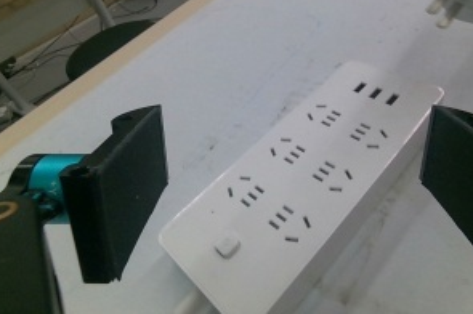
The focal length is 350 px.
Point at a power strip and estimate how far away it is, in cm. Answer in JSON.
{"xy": [254, 239], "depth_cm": 20.2}
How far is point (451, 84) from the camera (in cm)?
30.3
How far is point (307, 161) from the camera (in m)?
0.237
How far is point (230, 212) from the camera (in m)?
0.219
